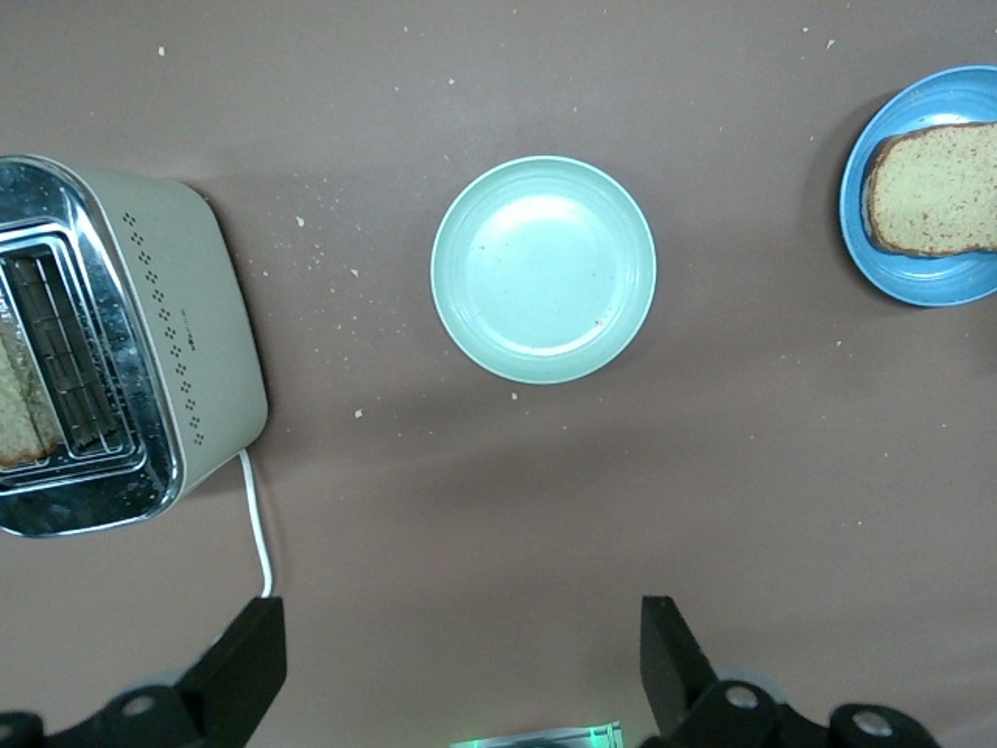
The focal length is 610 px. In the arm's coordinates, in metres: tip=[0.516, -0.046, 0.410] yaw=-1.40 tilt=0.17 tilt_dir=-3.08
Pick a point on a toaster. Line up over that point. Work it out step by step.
Toaster: pixel (133, 393)
Where the gripper would land: (499, 335)
Error right in the picture ≈ -0.236 m
Error up in the picture ≈ 0.000 m
Picture right, in the arm's axes = (cos(yaw), sin(yaw)) = (cos(-1.40), sin(-1.40)) = (0.170, -0.985)
Picture up, in the arm's axes = (-sin(yaw), cos(yaw)) = (0.985, 0.170)
Move = error right × picture right + error up × picture up = -0.236 × (0.170, -0.985) + 0.000 × (0.985, 0.170) = (-0.040, 0.232) m
New position = tip + move = (0.516, -0.046) + (-0.040, 0.232) = (0.476, 0.186) m
Distance to move = √((-0.040)² + 0.232²) = 0.235 m
Lined up already (within 0.02 m)? 0.235 ≥ 0.02, so no
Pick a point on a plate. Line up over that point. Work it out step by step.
Plate: pixel (541, 273)
Where the gripper would land: (499, 335)
Error right in the picture ≈ 0.039 m
Error up in the picture ≈ 0.056 m
Picture right, in the arm's axes = (cos(yaw), sin(yaw)) = (cos(-1.40), sin(-1.40)) = (0.170, -0.985)
Picture up, in the arm's axes = (-sin(yaw), cos(yaw)) = (0.985, 0.170)
Move = error right × picture right + error up × picture up = 0.039 × (0.170, -0.985) + 0.056 × (0.985, 0.170) = (0.062, -0.029) m
New position = tip + move = (0.516, -0.046) + (0.062, -0.029) = (0.578, -0.075) m
Distance to move = √(0.062² + (-0.029)²) = 0.068 m
Lined up already (within 0.02 m)? 0.068 ≥ 0.02, so no
